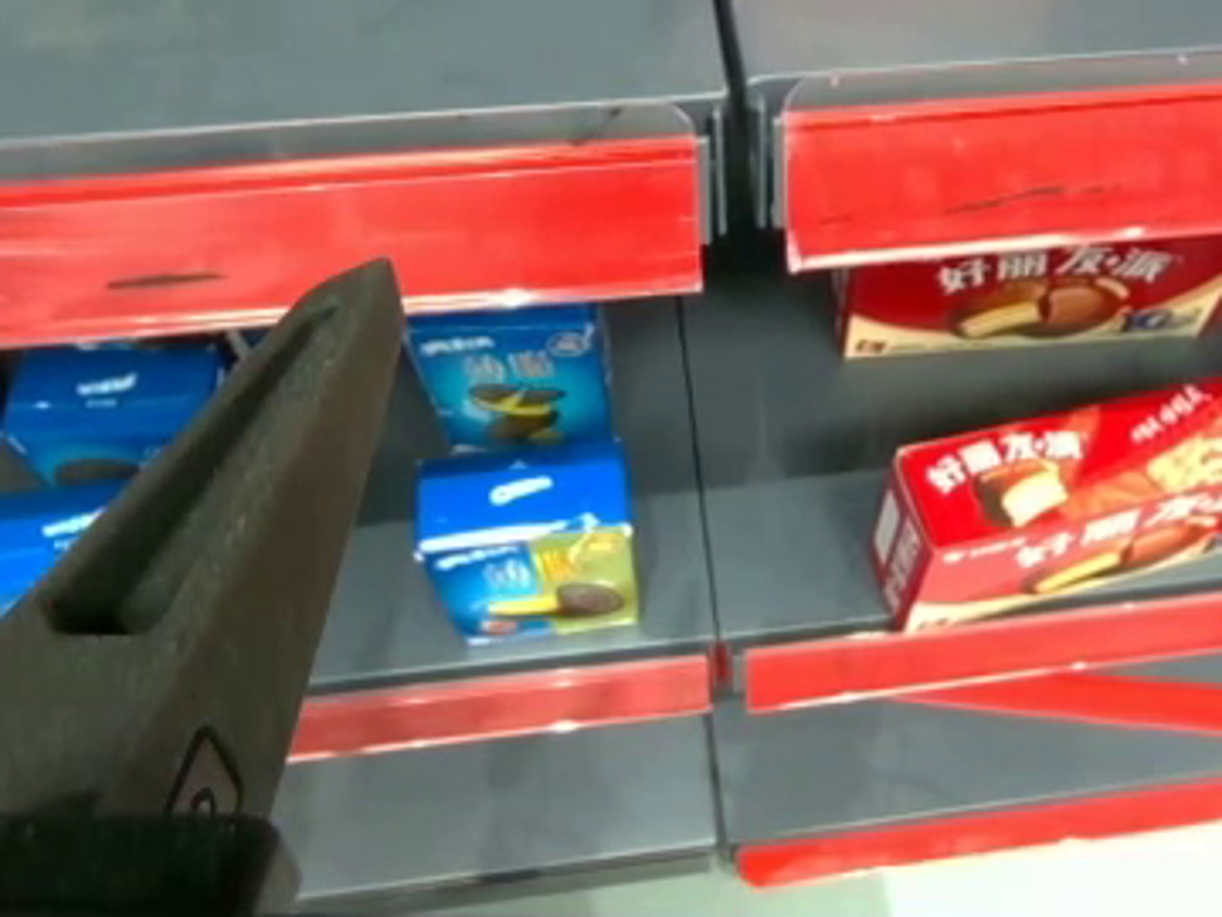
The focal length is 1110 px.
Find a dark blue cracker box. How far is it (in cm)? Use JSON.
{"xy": [524, 521], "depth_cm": 53.1}
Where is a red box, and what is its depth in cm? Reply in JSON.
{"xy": [1057, 504], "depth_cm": 57.2}
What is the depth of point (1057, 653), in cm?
67.3
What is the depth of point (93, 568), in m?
0.08
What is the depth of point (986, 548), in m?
0.57
